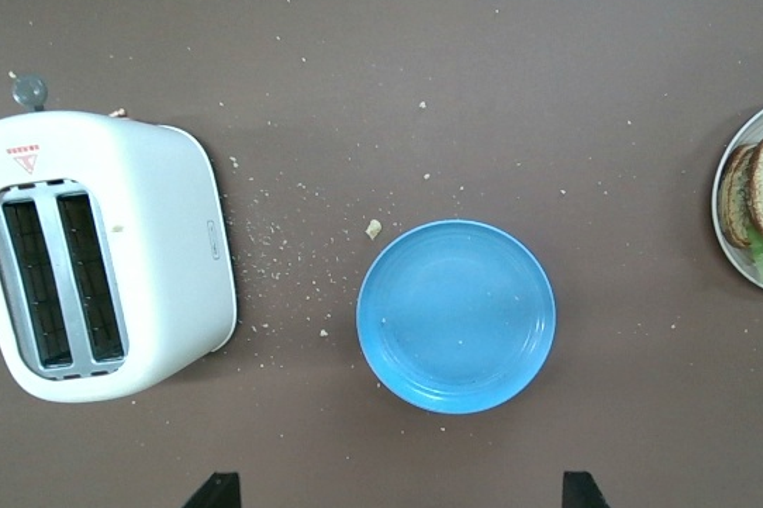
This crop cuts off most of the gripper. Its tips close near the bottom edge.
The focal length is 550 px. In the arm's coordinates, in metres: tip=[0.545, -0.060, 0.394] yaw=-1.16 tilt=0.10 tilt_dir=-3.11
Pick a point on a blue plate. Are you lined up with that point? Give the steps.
Blue plate: at (456, 306)
Spot straight below the gripper: (442, 269)
Error right in the image ≈ 0.014 m
Error up in the image ≈ -0.038 m
Image right, in the arm's axes = (cos(yaw), sin(yaw)) = (cos(-1.16), sin(-1.16)) = (0.399, -0.917)
Image up, in the arm's axes = (-sin(yaw), cos(yaw)) = (0.917, 0.399)
Move = error right * image right + error up * image up = 0.014 * (0.399, -0.917) + (-0.038) * (0.917, 0.399) = (-0.029, -0.028) m
New position = tip + move = (0.545, -0.060) + (-0.029, -0.028) = (0.516, -0.088) m
Length of the move = sqrt((-0.029)^2 + (-0.028)^2) = 0.040 m
Lined up (within 0.02 m)? 0.040 >= 0.02, so no
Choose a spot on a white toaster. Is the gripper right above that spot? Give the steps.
White toaster: at (110, 275)
Spot straight below the gripper: (442, 269)
Error right in the image ≈ -0.239 m
Error up in the image ≈ 0.025 m
Image right, in the arm's axes = (cos(yaw), sin(yaw)) = (cos(-1.16), sin(-1.16)) = (0.399, -0.917)
Image up, in the arm's axes = (-sin(yaw), cos(yaw)) = (0.917, 0.399)
Move = error right * image right + error up * image up = -0.239 * (0.399, -0.917) + 0.025 * (0.917, 0.399) = (-0.072, 0.229) m
New position = tip + move = (0.545, -0.060) + (-0.072, 0.229) = (0.473, 0.169) m
Length of the move = sqrt((-0.072)^2 + 0.229^2) = 0.240 m
Lined up (within 0.02 m)? 0.240 >= 0.02, so no
